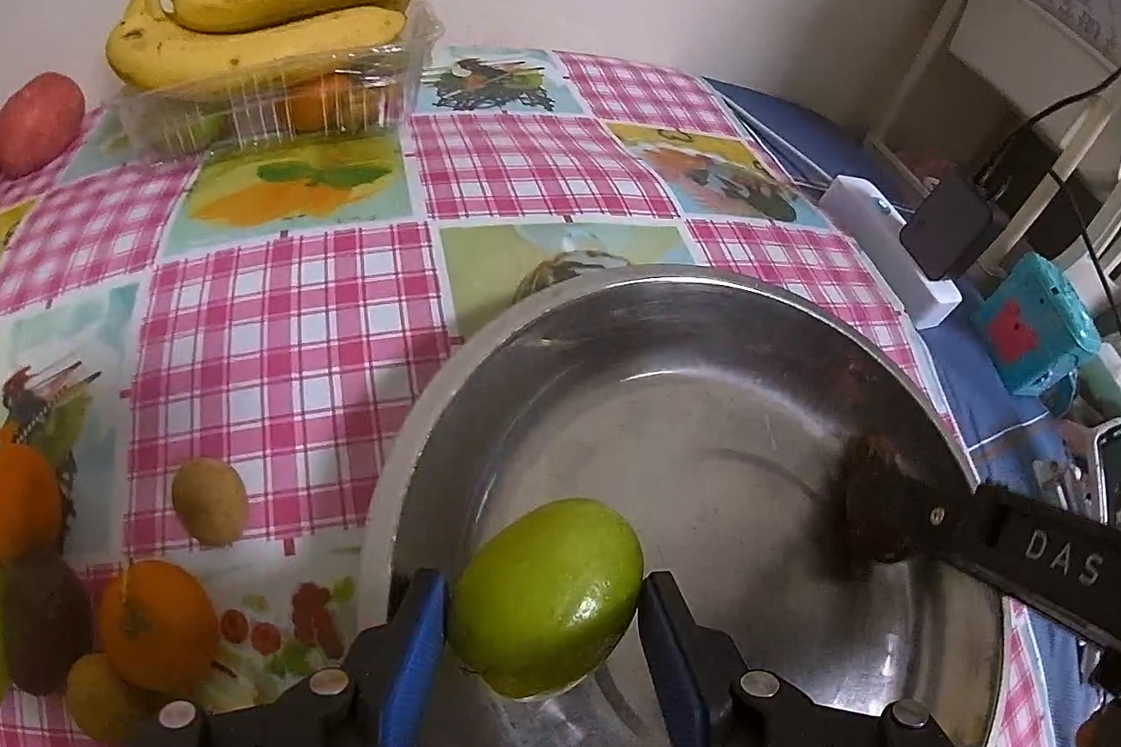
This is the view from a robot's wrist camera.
On the screen, which way vertically is the steel bowl at pixel (697, 400) from the orange at pixel (159, 631)? Up or down?
up

Is the measured width of the green fruit at pixel (545, 600) above 0.06 m? (yes/no)
no

For a robot that picked up the steel bowl at pixel (697, 400), which way would it carry it to reach the orange at pixel (159, 631), left or right in the frame?
left

Measured against the orange at pixel (159, 631), does the green fruit at pixel (545, 600) sit left or right in the frame?
right

does moving the steel bowl at pixel (697, 400) to the green fruit at pixel (545, 600) mean bringing it closer to the camera or farther from the camera?
closer

Answer up or down. In the frame, which way is the green fruit at pixel (545, 600) from the steel bowl at pixel (697, 400)?
down

To reach where the steel bowl at pixel (697, 400) sits, must the orange at pixel (159, 631) move closer to the camera or farther from the camera?
farther

